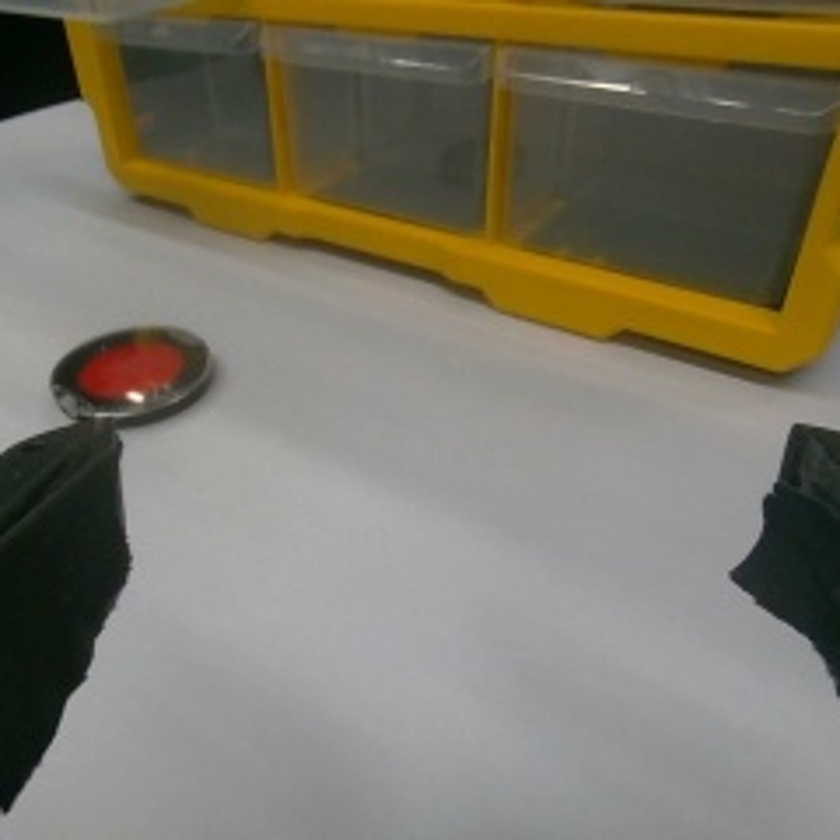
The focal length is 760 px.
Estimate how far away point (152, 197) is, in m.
0.444
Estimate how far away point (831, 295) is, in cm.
25.2
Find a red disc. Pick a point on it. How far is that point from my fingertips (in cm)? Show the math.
Where the fingertips would meet: pixel (426, 463), depth ≈ 11.2 cm
Red disc: pixel (134, 369), depth ≈ 29.5 cm
Forward = object depth − fingertip depth = 29.5 − 11.2 = 18.3 cm
Right of the fingertips ≈ -9.8 cm
Down from the fingertips ≈ -2.6 cm
Total distance = √(forward² + right² + down²) = √(18.3² + (-9.8)² + (-2.6)²) = 20.9 cm
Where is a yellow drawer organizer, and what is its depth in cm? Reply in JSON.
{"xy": [600, 159], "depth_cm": 28.6}
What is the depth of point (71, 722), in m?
0.183
